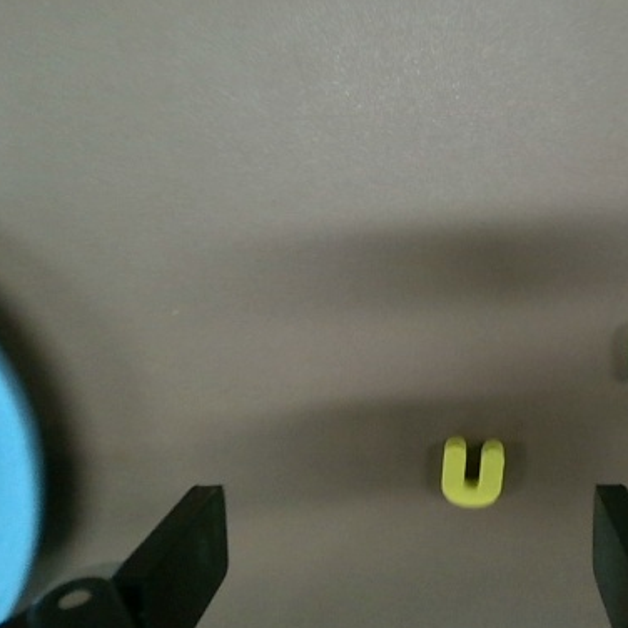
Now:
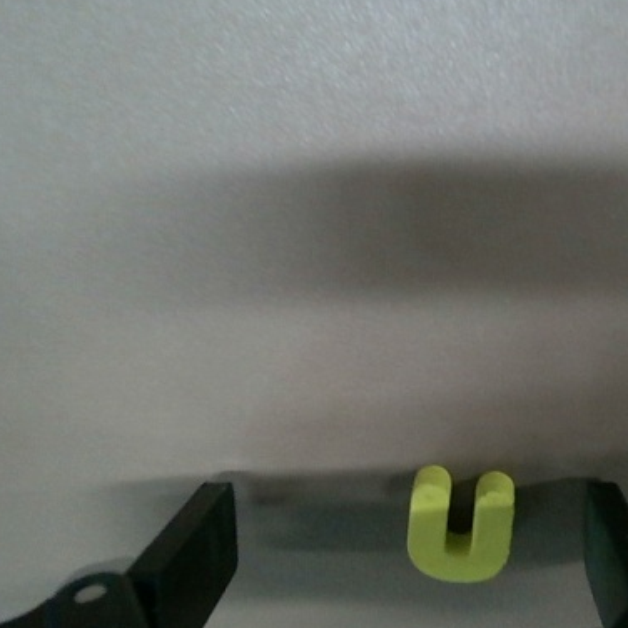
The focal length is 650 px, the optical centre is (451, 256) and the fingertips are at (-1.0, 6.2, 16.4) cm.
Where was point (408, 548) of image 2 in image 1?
[442, 487]
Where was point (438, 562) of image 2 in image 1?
[459, 494]
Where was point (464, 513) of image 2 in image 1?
[475, 464]
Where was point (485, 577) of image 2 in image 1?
[486, 503]
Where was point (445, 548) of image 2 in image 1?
[463, 486]
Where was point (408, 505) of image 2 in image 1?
[441, 462]
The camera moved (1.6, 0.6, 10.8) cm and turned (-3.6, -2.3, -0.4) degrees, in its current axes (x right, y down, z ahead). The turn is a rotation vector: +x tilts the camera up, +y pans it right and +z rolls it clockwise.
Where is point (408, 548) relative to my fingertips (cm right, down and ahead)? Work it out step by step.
In image 1: (442, 487)
Lens distortion: small
Corrected for the turn = (442, 487) rotated by (3.6, 2.3, 0.4) degrees = (467, 442)
Disparity in y = 442 - 548 = -106 px
Pixels from centre = 442 - 256 = 186 px
Depth = (focal length × move down - pixels from centre × move ahead) / disparity = (650 × 0.6 - 186 × 10.8) / (-106) = (390 - 2008.8) / (-106) = -1618.8 / (-106) = 15.3 cm
Right of the camera = (x - centre x) × depth / focal length = (408 - 451) × 15.3 / 650 = -1.0 cm
Down from the camera = (y - centre y) × depth / focal length = (548 - 256) × 15.3 / 650 = 6.9 cm
From the fingertips = (right, down, depth) - fingertips = (-1.0, 6.9, 15.3) - (-1.0, 6.2, 16.4) = (0.0, 0.7, -1.1) cm
Between the fingers? yes
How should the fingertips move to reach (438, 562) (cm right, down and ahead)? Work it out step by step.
In image 1: (459, 494)
Lens distortion: small
Corrected for the turn = (459, 494) rotated by (3.6, 2.3, 0.4) degrees = (483, 449)
Disparity in y = 449 - 562 = -113 px
Pixels from centre = 449 - 256 = 193 px
Depth = (focal length × move down - pixels from centre × move ahead) / disparity = (650 × 0.6 - 193 × 10.8) / (-113) = (390 - 2084.4) / (-113) = -1694.4 / (-113) = 15.0 cm
Right of the camera = (x - centre x) × depth / focal length = (438 - 451) × 15.0 / 650 = -0.3 cm
Down from the camera = (y - centre y) × depth / focal length = (562 - 256) × 15.0 / 650 = 7.1 cm
From the fingertips = (right, down, depth) - fingertips = (-0.3, 7.1, 15.0) - (-1.0, 6.2, 16.4) = (0.7, 0.9, -1.4) cm
Between the fingers? yes
